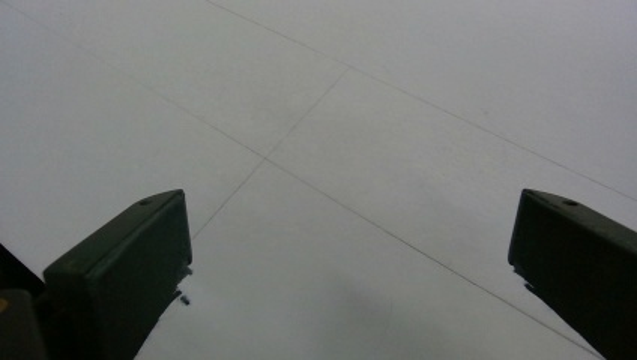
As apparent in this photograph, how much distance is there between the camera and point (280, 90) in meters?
0.210

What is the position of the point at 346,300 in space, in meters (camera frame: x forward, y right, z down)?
(0.147, 0.013, 0.055)

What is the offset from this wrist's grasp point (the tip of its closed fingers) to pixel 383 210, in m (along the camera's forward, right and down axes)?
(0.058, 0.025, 0.010)

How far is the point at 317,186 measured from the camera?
0.176 meters

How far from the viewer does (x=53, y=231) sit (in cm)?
15.9

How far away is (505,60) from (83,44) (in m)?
0.298

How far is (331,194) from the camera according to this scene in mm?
175

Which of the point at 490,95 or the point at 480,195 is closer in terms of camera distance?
the point at 480,195

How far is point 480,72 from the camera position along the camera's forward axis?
8.88 inches

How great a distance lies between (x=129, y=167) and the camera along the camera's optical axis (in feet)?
0.585

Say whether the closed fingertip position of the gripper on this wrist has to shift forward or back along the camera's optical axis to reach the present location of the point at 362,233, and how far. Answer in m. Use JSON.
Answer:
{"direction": "forward", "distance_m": 0.052}

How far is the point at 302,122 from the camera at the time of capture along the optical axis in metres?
0.198

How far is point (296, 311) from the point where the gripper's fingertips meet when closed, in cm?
6.4

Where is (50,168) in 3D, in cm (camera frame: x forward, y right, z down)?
(17.6, -14.6, -0.6)

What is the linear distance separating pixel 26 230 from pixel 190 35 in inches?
6.23

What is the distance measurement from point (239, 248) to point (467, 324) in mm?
110

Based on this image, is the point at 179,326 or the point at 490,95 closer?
the point at 179,326

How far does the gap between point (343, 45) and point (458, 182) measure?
0.127 m

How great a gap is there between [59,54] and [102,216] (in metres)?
0.135

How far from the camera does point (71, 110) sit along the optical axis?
197 mm

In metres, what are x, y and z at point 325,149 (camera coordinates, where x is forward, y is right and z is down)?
(0.189, 0.004, -0.018)

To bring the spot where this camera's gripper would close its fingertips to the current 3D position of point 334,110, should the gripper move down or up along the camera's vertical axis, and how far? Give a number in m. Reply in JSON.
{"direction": "up", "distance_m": 0.050}

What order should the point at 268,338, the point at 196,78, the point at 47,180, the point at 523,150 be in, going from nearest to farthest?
the point at 268,338 < the point at 47,180 < the point at 523,150 < the point at 196,78

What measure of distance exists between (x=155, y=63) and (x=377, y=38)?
0.157m

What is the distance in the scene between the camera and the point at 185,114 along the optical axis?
198mm

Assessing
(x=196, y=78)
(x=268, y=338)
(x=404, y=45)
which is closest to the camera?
(x=268, y=338)

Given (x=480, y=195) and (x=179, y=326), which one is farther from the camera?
(x=480, y=195)
